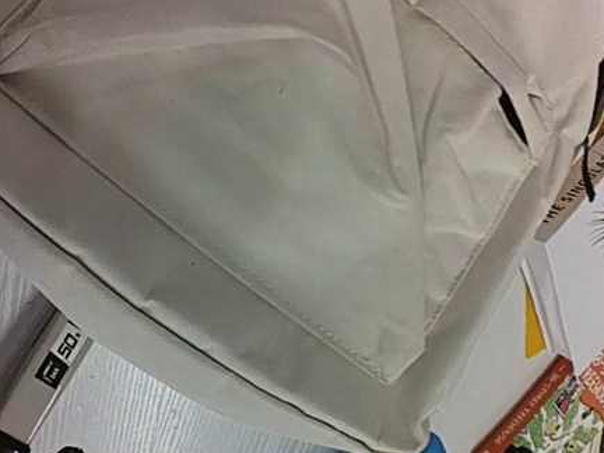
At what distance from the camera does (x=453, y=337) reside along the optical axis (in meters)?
0.225

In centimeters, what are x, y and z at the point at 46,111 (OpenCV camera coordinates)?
(-9.9, -4.5, 16.4)

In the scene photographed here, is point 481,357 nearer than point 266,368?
No

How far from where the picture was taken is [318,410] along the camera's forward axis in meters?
0.194

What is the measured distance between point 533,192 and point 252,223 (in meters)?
0.153

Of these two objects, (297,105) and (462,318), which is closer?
(297,105)

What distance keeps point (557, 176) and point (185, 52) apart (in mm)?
202

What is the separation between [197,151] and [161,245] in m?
0.039

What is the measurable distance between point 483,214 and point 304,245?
98 mm

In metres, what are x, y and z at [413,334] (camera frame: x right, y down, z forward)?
(0.053, 0.051, 0.218)

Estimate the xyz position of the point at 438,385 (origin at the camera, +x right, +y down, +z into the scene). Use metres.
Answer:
(0.067, 0.078, 0.219)

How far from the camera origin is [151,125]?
177 mm

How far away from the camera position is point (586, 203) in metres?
0.327

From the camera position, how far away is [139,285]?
165 mm

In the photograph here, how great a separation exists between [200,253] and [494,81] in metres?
0.160

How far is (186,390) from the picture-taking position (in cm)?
18.2

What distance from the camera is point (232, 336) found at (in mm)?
183

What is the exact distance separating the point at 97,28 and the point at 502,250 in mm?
217

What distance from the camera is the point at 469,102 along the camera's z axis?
0.210 m

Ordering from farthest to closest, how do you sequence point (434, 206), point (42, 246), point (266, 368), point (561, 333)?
1. point (561, 333)
2. point (434, 206)
3. point (266, 368)
4. point (42, 246)

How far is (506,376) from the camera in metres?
0.399

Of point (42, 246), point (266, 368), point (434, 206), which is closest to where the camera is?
point (42, 246)

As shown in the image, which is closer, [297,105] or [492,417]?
[297,105]
